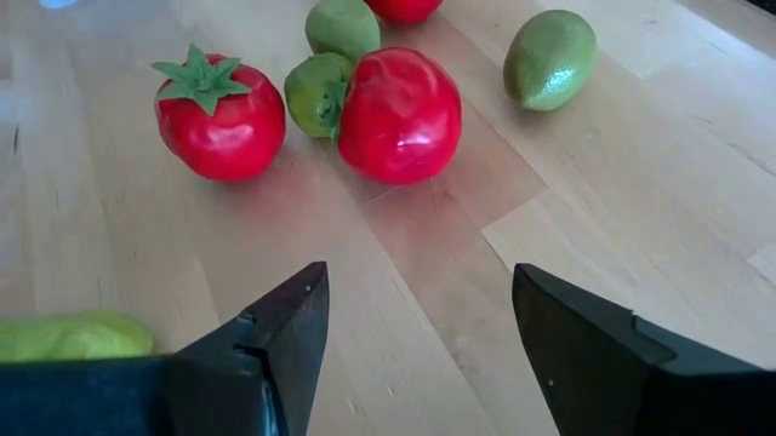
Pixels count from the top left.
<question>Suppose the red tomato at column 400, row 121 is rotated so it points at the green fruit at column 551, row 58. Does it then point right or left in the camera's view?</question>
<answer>right</answer>
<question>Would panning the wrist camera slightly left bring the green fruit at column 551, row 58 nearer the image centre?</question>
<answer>no</answer>
